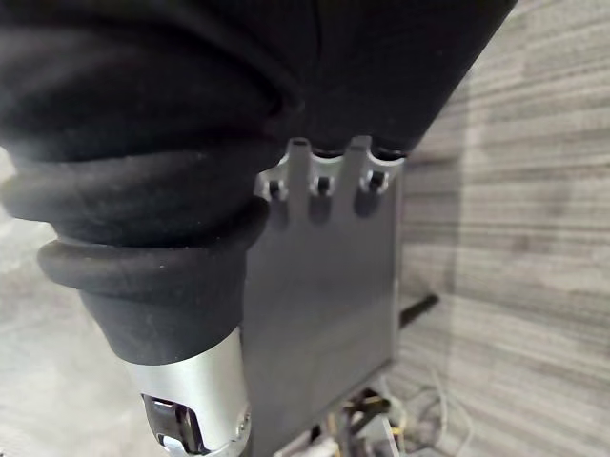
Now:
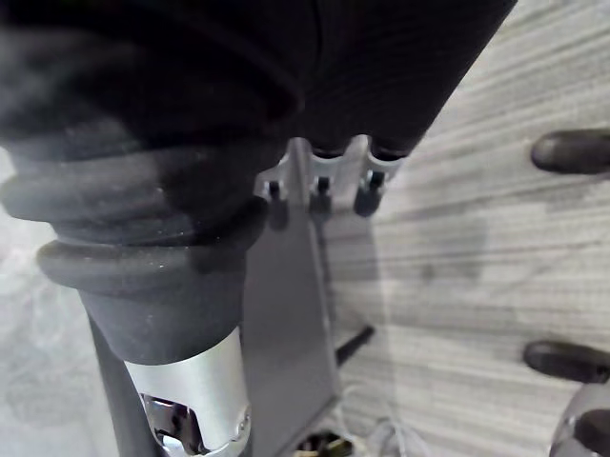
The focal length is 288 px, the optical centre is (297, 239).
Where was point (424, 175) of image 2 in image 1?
[543, 130]
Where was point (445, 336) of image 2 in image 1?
[524, 318]
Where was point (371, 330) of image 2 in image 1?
[434, 299]
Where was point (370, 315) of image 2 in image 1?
[436, 284]
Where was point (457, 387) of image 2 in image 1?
[525, 371]
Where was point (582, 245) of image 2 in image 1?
out of view
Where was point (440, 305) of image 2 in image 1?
[527, 284]
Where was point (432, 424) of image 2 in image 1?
[484, 402]
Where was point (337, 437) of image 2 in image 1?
[376, 394]
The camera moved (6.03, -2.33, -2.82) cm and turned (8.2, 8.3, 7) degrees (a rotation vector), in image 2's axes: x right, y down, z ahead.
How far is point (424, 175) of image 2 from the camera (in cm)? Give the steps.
In image 1: (543, 130)
Lens distortion: small
Without the rotation = (543, 130) rotated by (-8.2, -8.3, -7) degrees = (460, 161)
Disparity in x = 460 - 424 = 36 px
Pixels from centre = 460 - 297 = 163 px
Depth = (focal length * move right - pixels from centre * move ahead) / disparity = (288 * 6.03 - 163 * (-2.82)) / 36 = (1736.64 - (-459.66)) / 36 = 2196.3 / 36 = 61.0 cm
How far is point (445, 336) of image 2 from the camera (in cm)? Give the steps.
In image 1: (524, 318)
Lens distortion: small
Without the rotation = (524, 318) rotated by (-8.2, -8.3, -7) degrees = (480, 329)
Disparity in x = 480 - 445 = 35 px
Pixels from centre = 480 - 297 = 183 px
Depth = (focal length * move right - pixels from centre * move ahead) / disparity = (288 * 6.03 - 183 * (-2.82)) / 35 = (1736.64 - (-516.06)) / 35 = 2252.7 / 35 = 64.4 cm
